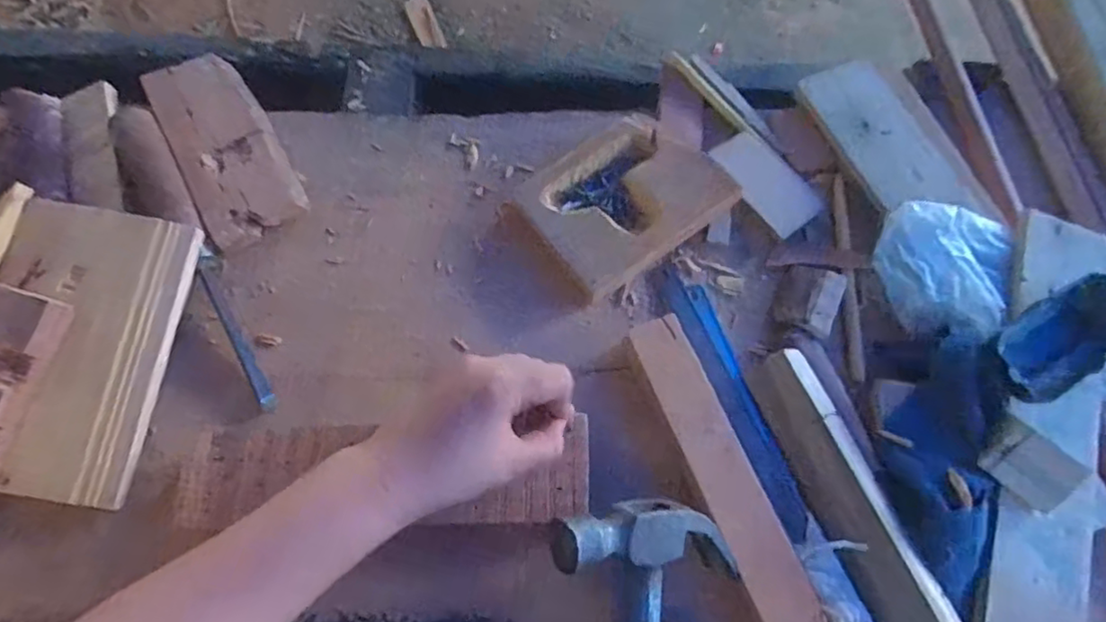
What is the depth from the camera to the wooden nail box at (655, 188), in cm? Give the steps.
Edge pixels: (559, 260), (702, 151)
True size parallel to the image plane: about 13.6 cm
Size in pixels = sqrt((702 - 559)^2 + (260 - 151)^2) = 180 px
Focal length: about 640 px
Distance = focal length * true size / size in pixels = 640 * 13.6 / 180 = 48.4 cm
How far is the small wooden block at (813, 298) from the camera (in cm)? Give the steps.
Edge pixels: (821, 268), (799, 328)
True size parallel to the image plane: about 4.7 cm
Size in pixels = sqrt((821 - 799)^2 + (328 - 268)^2) = 64 px
Distance = focal length * true size / size in pixels = 640 * 4.7 / 64 = 47.0 cm
